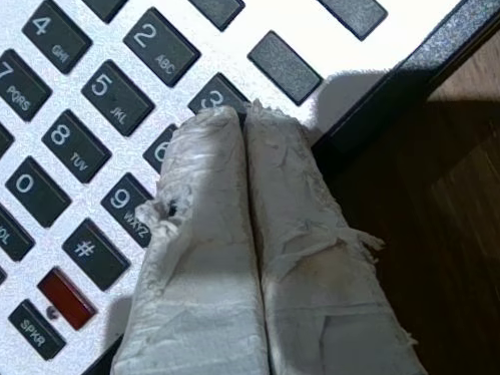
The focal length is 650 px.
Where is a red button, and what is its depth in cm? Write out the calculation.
Location: (59, 291)
Endpoints: (46, 276), (86, 322)
Apparent size = sqrt((86 - 46)^2 + (322 - 276)^2) = 61 px
Physical size ≈ 1.5 cm
Distance from the camera = focal length * physical size / apparent size = 650 * 1.5 / 61 = 16.0 cm
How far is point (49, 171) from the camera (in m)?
0.15
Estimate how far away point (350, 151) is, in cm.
13.5
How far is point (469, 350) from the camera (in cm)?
16.8
